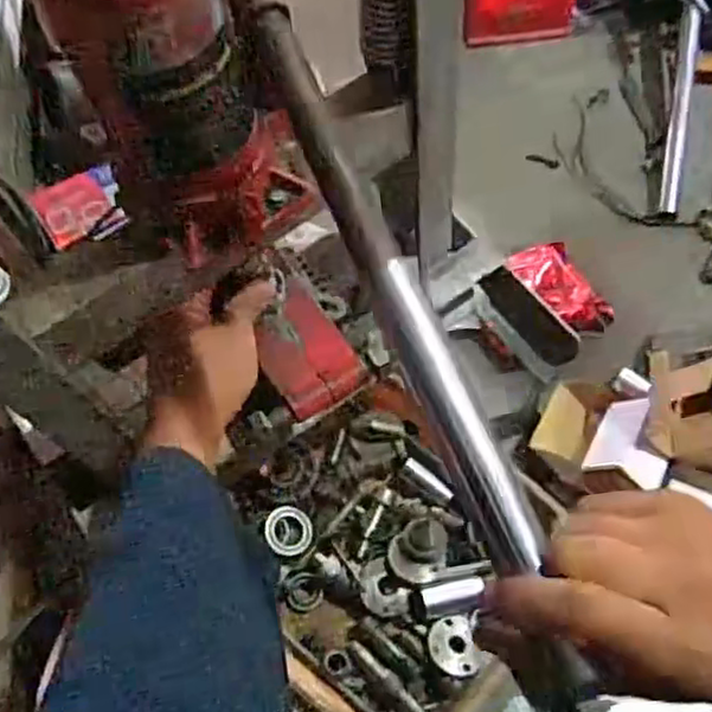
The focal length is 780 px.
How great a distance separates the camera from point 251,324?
53.2 cm

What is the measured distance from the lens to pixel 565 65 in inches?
37.83

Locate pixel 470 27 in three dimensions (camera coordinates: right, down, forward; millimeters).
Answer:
(147, -413, 990)

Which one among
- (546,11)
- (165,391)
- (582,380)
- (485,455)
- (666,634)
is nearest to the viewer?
(666,634)

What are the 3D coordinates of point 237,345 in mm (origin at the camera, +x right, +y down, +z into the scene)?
(-78, -6, 521)

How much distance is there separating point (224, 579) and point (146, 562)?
0.233 feet

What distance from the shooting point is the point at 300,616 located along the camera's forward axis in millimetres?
716

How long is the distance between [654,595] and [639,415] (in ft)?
1.512

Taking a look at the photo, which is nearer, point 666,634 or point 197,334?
point 666,634

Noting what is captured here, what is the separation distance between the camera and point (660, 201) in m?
0.903

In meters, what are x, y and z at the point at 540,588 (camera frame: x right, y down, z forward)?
(0.070, 0.087, 0.286)

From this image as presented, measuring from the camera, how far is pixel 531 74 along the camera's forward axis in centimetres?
96.5

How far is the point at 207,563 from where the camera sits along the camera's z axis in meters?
0.702

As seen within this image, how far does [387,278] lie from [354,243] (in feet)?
0.079

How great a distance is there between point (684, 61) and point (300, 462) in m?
0.651

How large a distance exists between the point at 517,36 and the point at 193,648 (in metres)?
0.815

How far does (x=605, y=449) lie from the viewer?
0.715m

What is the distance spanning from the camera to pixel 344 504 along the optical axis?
0.762m

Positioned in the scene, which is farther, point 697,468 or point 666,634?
point 697,468

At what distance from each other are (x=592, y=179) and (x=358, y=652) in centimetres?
61.1

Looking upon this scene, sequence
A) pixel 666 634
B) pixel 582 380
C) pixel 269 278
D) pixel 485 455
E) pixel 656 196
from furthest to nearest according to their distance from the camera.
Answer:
1. pixel 656 196
2. pixel 582 380
3. pixel 269 278
4. pixel 485 455
5. pixel 666 634

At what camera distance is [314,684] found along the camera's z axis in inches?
27.21

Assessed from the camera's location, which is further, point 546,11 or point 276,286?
point 546,11
